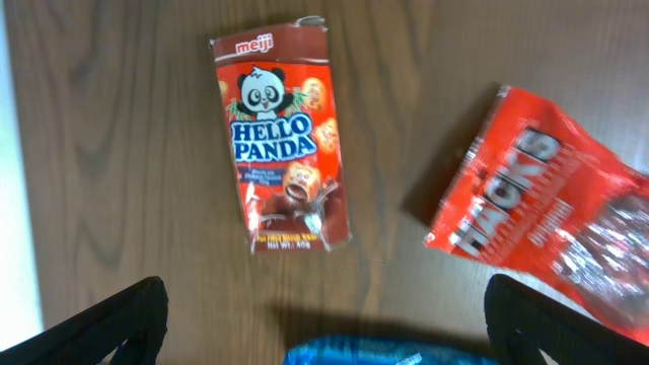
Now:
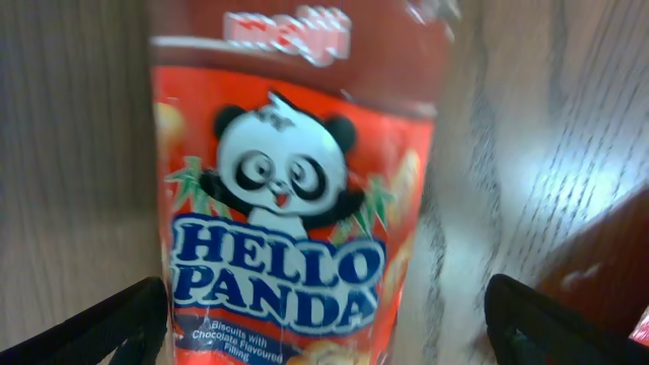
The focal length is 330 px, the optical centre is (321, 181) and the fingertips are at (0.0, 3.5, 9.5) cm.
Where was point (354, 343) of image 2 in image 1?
[307, 163]
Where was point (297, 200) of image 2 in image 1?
[270, 103]
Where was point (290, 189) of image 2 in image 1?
[267, 100]
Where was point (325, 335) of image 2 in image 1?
[294, 159]
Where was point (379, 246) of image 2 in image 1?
[305, 116]
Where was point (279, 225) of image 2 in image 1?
[267, 116]
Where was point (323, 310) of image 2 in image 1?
[290, 147]
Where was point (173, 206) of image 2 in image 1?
[229, 118]
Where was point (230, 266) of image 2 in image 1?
[254, 141]
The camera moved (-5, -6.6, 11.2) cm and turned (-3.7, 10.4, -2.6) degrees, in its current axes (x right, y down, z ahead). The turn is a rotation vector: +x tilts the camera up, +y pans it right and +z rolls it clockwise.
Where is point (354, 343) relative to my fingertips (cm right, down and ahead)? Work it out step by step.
Same point in image 1: (307, 163)
Lens distortion: small
With the camera's turn undone = (307, 163) rotated by (3.7, -10.4, 2.6) degrees = (247, 139)
Shift in y = 139 - 343 = -204 px
Pixels from centre = 139 - 181 = -42 px
Depth = (focal length * move down - pixels from centre * move ahead) / shift = (330 * (-6.6) - (-42) * 11.2) / (-204) = (-2178 - (-470.4)) / (-204) = -1707.6 / (-204) = 8.4 cm
Right of the camera = (x - centre x) * depth / focal length = (354 - 321) * 8.4 / 330 = 0.8 cm
Down from the camera = (y - centre y) * depth / focal length = (343 - 181) * 8.4 / 330 = 4.1 cm
From the fingertips = (right, down, depth) - fingertips = (0.8, 4.1, 8.4) - (0.0, 3.5, 9.5) = (0.8, 0.6, -1.1) cm
If I closed now, would that point be between the fingertips? yes
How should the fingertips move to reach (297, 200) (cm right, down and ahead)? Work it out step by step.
Same point in image 1: (270, 103)
Lens distortion: small
With the camera's turn undone = (270, 103) rotated by (3.7, -10.4, 2.6) degrees = (209, 72)
Shift in y = 72 - 200 = -128 px
Pixels from centre = 72 - 181 = -109 px
Depth = (focal length * move down - pixels from centre * move ahead) / shift = (330 * (-6.6) - (-109) * 11.2) / (-128) = (-2178 - (-1220.8)) / (-128) = -957.2 / (-128) = 7.5 cm
Right of the camera = (x - centre x) * depth / focal length = (297 - 321) * 7.5 / 330 = -0.5 cm
Down from the camera = (y - centre y) * depth / focal length = (200 - 181) * 7.5 / 330 = 0.4 cm
From the fingertips = (right, down, depth) - fingertips = (-0.5, 0.4, 7.5) - (0.0, 3.5, 9.5) = (-0.5, -3.1, -2.0) cm
If I closed now, would that point be between the fingertips? no
